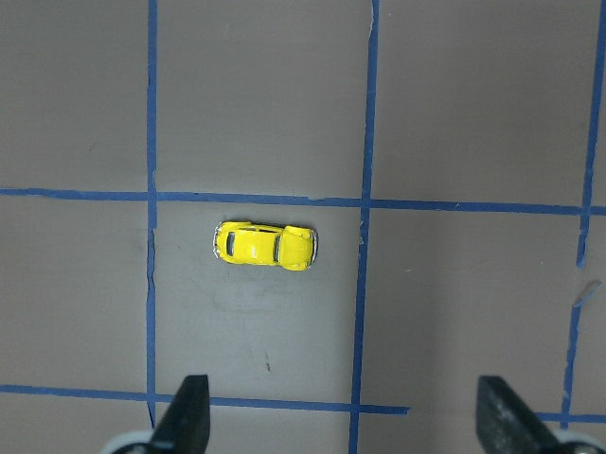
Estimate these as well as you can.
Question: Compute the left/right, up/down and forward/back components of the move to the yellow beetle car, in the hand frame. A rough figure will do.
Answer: Left by 81 mm / up by 8 mm / forward by 303 mm

